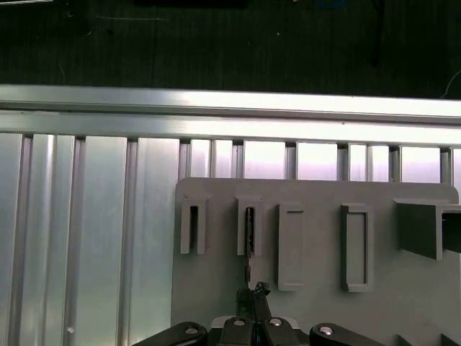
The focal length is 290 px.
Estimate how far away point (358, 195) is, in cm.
20.6
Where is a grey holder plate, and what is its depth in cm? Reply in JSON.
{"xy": [351, 255], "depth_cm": 19.5}
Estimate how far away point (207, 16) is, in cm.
103.0
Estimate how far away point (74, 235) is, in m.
0.209
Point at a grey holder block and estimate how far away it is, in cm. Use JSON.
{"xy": [292, 214], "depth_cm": 19.6}
